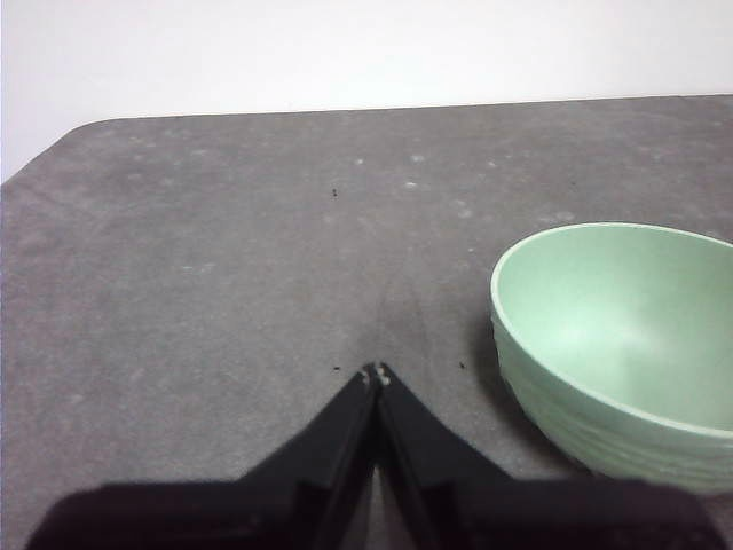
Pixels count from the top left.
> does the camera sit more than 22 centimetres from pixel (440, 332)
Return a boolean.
True
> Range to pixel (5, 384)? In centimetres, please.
I'd estimate 31 centimetres.
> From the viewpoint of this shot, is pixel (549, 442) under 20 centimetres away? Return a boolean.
False
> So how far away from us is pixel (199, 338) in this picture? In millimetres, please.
Roughly 338 millimetres.
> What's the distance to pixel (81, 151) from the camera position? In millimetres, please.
Its depth is about 644 millimetres.
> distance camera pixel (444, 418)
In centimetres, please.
28 centimetres or so.
